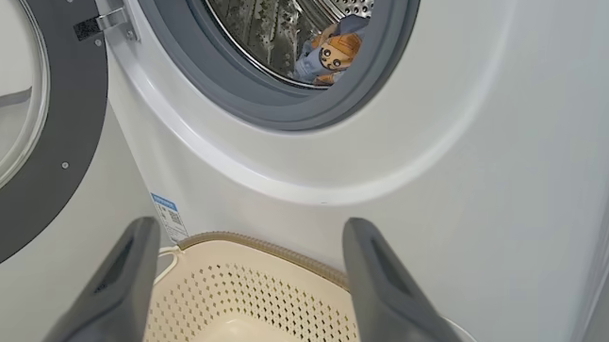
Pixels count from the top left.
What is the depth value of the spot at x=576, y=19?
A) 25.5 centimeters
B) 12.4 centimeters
A
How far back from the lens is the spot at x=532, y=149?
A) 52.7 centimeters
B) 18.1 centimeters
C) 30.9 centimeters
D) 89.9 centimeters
C
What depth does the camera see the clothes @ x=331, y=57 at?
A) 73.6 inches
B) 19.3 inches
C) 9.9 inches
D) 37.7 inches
B
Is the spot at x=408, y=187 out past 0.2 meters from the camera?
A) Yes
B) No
A
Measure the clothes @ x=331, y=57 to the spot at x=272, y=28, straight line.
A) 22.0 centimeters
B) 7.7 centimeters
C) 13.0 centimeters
C
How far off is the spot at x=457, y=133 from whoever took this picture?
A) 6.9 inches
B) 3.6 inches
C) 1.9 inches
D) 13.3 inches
D
